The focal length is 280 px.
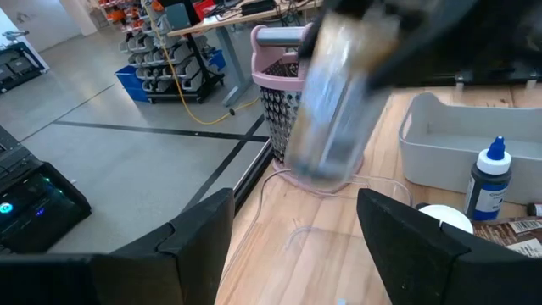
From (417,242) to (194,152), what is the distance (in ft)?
7.518

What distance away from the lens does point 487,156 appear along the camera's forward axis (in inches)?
11.30

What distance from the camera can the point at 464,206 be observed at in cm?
34.3

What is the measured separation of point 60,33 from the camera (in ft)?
17.588

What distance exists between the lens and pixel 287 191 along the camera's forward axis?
463mm

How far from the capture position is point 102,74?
462.0 cm

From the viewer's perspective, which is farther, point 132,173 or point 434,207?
point 132,173

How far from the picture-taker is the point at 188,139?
2.451 metres

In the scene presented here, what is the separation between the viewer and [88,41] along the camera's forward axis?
5550 mm

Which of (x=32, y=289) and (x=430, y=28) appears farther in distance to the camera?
(x=430, y=28)

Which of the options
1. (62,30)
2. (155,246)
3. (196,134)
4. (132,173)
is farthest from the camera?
(62,30)

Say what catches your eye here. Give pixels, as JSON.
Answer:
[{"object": "clear round jar", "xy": [334, 102]}]

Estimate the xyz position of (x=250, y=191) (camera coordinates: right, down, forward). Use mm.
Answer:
(-36, 68, 485)

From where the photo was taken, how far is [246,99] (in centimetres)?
275.9

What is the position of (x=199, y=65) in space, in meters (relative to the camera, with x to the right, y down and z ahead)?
(-0.757, -0.922, 2.922)

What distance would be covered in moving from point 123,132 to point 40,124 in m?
1.710

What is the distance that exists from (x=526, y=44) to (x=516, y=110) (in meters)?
0.324

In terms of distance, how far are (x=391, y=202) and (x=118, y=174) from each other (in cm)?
261.5
